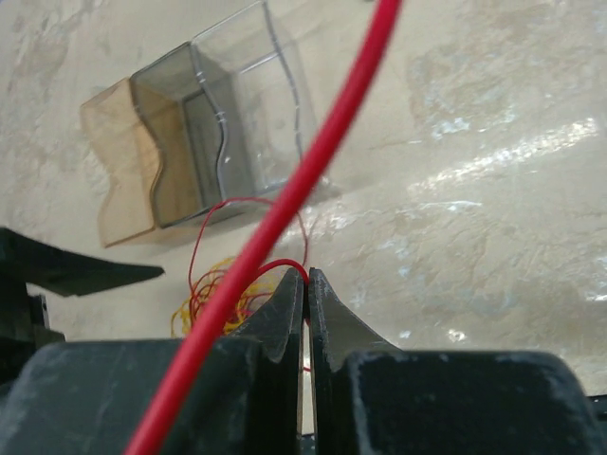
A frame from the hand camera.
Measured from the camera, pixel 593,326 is 26.6 centimetres away.
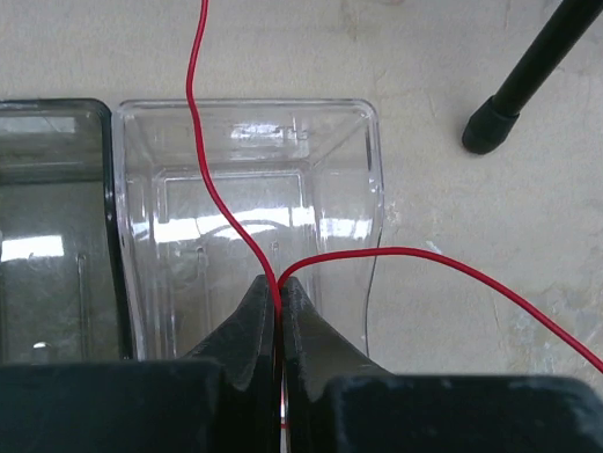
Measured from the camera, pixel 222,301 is 19.2 centimetres away.
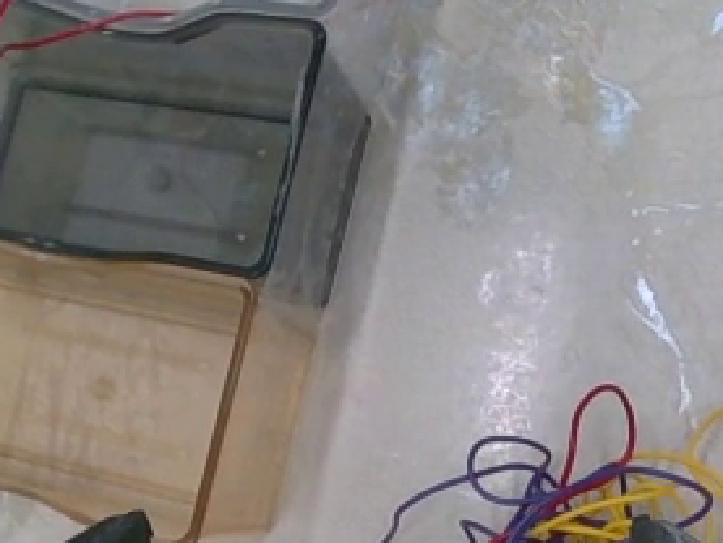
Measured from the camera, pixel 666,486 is 30.9 centimetres away.
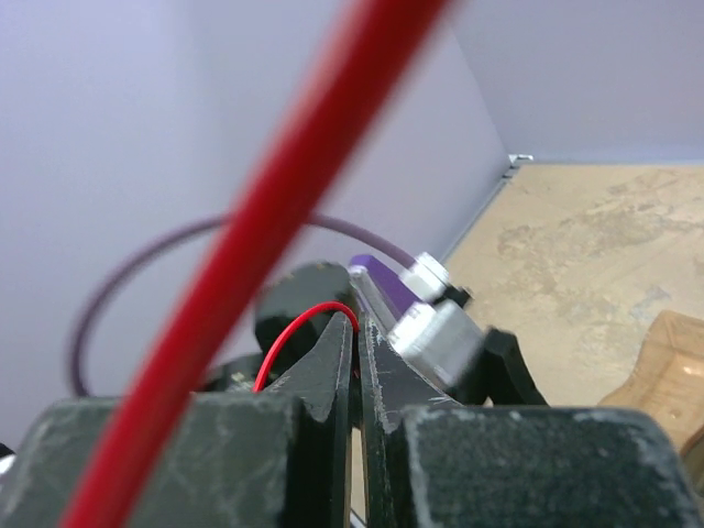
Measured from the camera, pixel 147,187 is 56.9 centimetres away.
